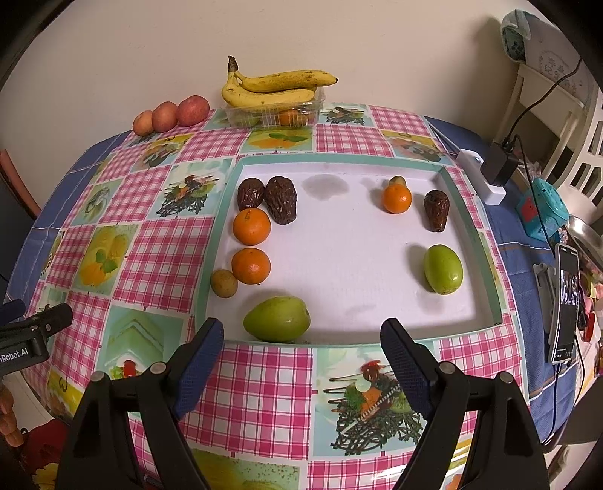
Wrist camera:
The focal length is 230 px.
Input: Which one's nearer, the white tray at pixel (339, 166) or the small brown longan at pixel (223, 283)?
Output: the small brown longan
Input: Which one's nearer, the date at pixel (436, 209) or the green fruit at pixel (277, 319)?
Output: the green fruit
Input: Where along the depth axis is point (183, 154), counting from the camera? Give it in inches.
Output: around 13.8 in
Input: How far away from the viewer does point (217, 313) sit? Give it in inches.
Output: around 8.1 in
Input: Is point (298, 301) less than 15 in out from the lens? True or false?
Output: true
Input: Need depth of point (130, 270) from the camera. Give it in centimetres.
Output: around 23.6 cm
